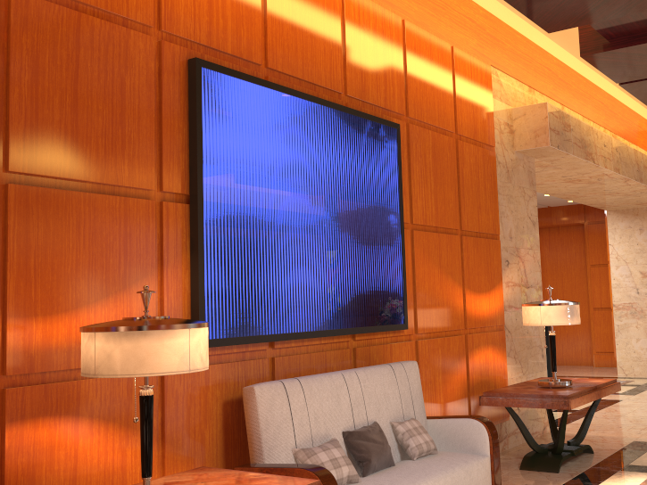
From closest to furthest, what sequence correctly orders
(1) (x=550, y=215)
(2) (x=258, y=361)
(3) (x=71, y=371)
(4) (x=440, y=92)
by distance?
(3) (x=71, y=371) < (2) (x=258, y=361) < (4) (x=440, y=92) < (1) (x=550, y=215)

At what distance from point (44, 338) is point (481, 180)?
4396 millimetres

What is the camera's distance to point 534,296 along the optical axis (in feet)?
25.2

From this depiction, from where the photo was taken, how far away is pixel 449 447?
5.01m

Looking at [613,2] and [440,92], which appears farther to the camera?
[440,92]

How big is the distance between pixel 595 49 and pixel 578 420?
4.07m

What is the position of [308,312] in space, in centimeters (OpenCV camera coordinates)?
(-9, 40, 460)

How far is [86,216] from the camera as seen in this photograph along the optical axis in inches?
137

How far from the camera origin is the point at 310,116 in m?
4.74

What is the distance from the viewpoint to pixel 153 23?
3854 mm

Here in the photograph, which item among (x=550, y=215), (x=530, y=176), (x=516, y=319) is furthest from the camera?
(x=550, y=215)

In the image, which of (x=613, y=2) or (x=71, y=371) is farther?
(x=613, y=2)

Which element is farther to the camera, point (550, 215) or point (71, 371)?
point (550, 215)

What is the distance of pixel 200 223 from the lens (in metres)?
3.94

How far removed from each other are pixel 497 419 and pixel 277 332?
3.05 meters

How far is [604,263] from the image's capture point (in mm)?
14310

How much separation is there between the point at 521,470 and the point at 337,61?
3399mm

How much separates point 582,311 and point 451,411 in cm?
971

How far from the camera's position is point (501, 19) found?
7.52 m

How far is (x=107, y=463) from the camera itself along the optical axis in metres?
3.48

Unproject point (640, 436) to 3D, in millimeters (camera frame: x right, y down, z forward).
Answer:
(2946, 1806, 7267)

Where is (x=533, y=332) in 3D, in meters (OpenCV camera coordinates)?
(2.03, 0.87, 7.58)

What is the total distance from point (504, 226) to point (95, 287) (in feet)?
15.0
